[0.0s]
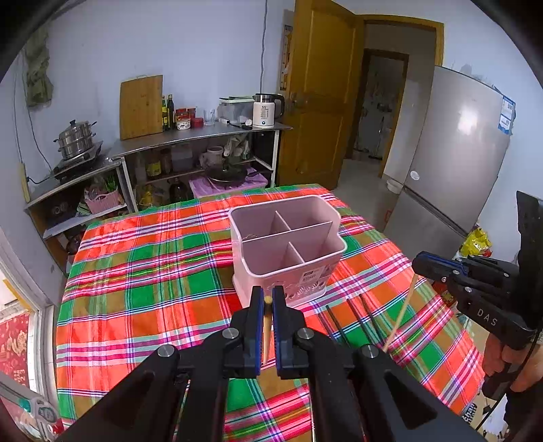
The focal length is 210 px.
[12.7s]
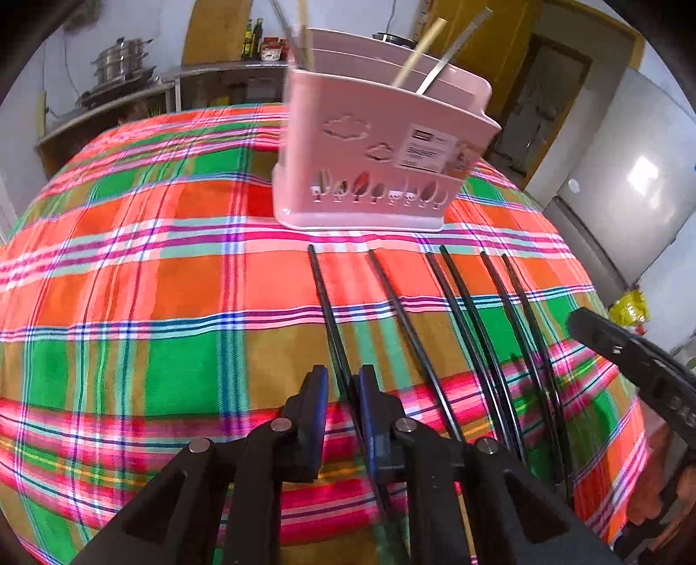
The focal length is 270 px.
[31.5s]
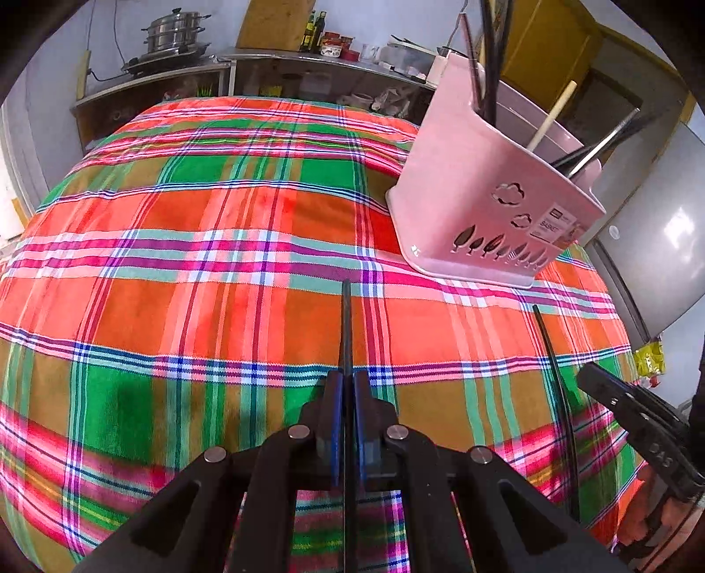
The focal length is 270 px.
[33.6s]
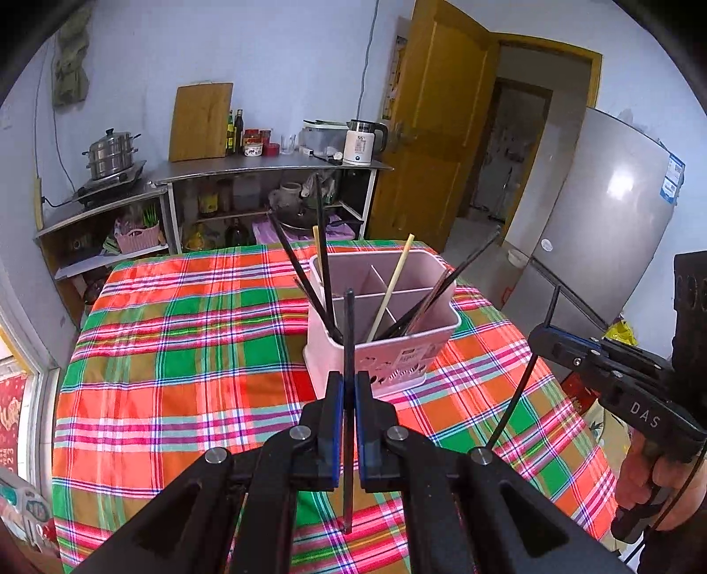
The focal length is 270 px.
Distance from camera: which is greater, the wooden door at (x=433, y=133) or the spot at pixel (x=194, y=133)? The wooden door at (x=433, y=133)
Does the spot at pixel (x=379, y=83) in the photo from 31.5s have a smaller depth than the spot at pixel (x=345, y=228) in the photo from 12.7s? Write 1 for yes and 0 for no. 0
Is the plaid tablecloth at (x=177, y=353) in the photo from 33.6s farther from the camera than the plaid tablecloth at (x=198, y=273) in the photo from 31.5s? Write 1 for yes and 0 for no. 1
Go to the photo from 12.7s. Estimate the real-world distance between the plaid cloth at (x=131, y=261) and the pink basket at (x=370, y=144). About 16.9 cm
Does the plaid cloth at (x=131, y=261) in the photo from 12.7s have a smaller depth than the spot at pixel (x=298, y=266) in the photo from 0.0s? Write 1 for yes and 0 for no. 1
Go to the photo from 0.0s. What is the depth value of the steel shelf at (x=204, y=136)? About 105.3 cm
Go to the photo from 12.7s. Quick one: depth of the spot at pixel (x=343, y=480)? About 10.1 cm
